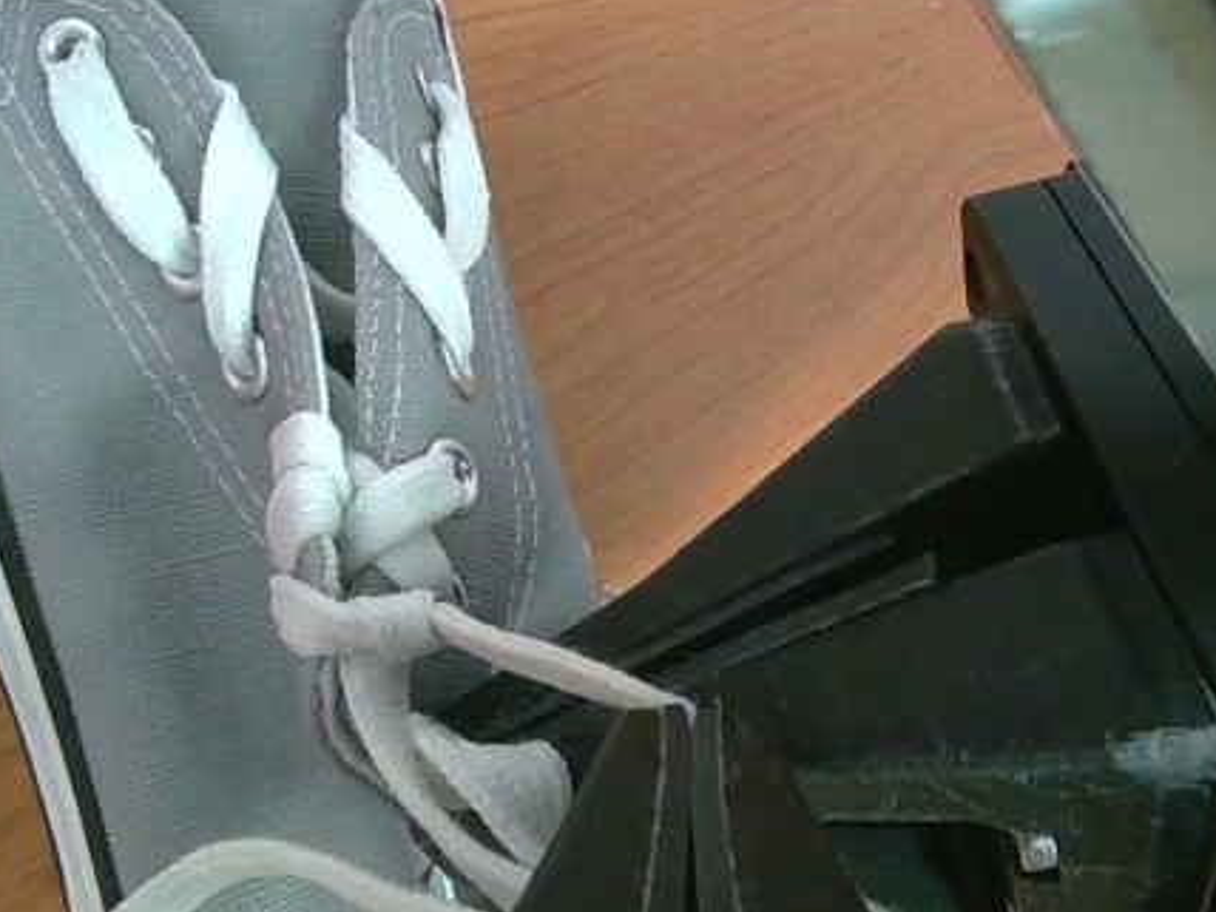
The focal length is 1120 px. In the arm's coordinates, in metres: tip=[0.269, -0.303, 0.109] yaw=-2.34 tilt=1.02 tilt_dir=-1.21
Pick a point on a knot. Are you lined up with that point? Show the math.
Knot: pixel (384, 623)
Where the gripper would land, going straight down: (432, 821)
Error right in the picture ~ -0.019 m
Error up in the picture ~ 0.017 m
Picture right, in the arm's axes = (cos(yaw), sin(yaw)) = (cos(-2.34), sin(-2.34)) = (-0.696, -0.718)
Picture up, in the arm's axes = (-sin(yaw), cos(yaw)) = (0.718, -0.696)
Move = error right * picture right + error up * picture up = -0.019 * (-0.696, -0.718) + 0.017 * (0.718, -0.696) = (0.025, 0.002) m
Goal = tip + move = (0.269, -0.303) + (0.025, 0.002) = (0.294, -0.301) m
Distance to move = sqrt(0.025**2 + 0.002**2) = 0.025 m
Lined up (within 0.02 m)? 0.025 >= 0.02, so no
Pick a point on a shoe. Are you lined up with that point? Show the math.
Shoe: pixel (163, 191)
Where the gripper would land, going straight down: (432, 821)
Error right in the picture ~ -0.047 m
Error up in the picture ~ 0.074 m
Picture right, in the arm's axes = (cos(yaw), sin(yaw)) = (cos(-2.34), sin(-2.34)) = (-0.696, -0.718)
Picture up, in the arm's axes = (-sin(yaw), cos(yaw)) = (0.718, -0.696)
Move = error right * picture right + error up * picture up = -0.047 * (-0.696, -0.718) + 0.074 * (0.718, -0.696) = (0.086, -0.018) m
Goal = tip + move = (0.269, -0.303) + (0.086, -0.018) = (0.355, -0.321) m
Distance to move = sqrt(0.086**2 + (-0.018)**2) = 0.088 m
Lined up (within 0.02 m)? 0.088 >= 0.02, so no
